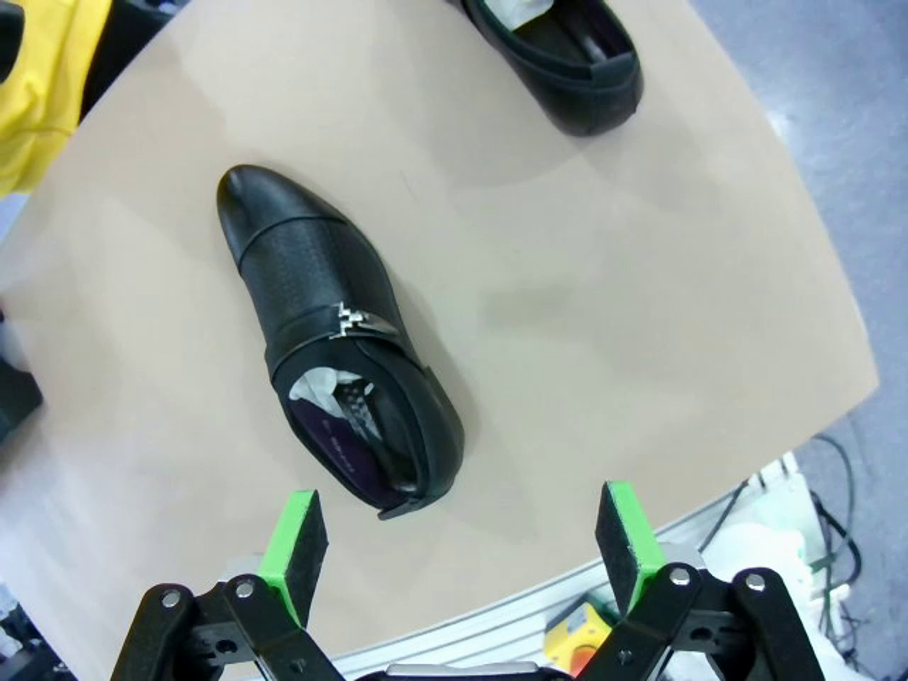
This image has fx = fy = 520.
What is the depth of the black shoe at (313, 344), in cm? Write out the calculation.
True size ≈ 9.0 cm
Edges: (268, 367), (394, 305)
Size in pixels = √((394 − 268)² + (367 − 305)²) = 140 px
Distance = focal length × true size ÷ size in pixels = 520 × 9.0 ÷ 140 = 33.4 cm
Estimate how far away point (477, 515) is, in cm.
39.0
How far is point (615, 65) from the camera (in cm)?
22.1
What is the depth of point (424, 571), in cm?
41.0
